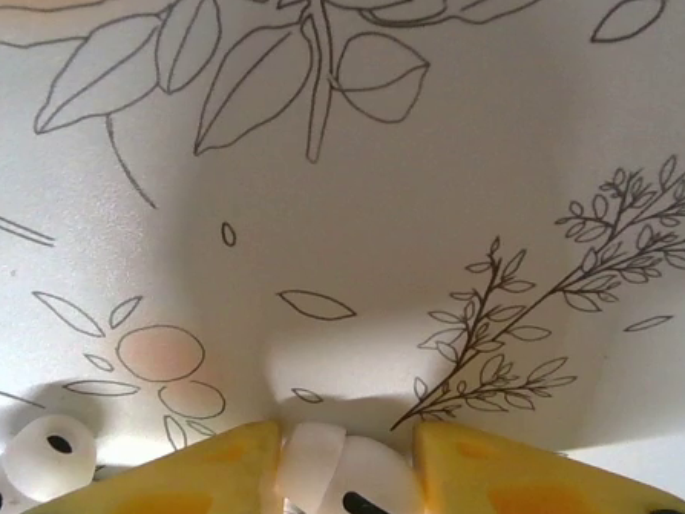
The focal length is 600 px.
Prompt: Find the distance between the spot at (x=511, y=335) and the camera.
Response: I'd estimate 79 mm.

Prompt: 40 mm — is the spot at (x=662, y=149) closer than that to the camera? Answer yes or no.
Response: No.

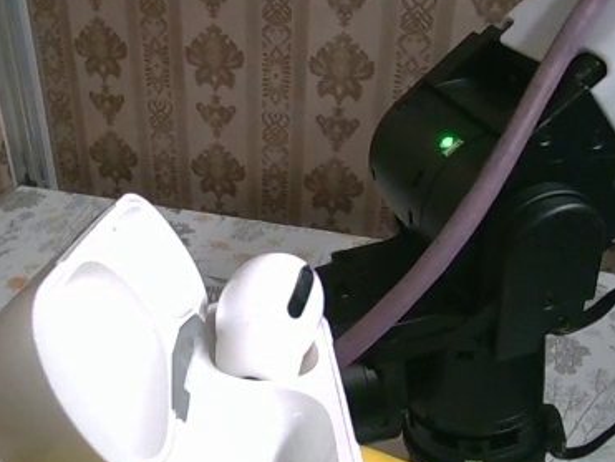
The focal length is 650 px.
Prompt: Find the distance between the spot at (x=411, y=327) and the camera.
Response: I'd estimate 222 mm.

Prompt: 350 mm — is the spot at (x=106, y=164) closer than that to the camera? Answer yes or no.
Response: No.

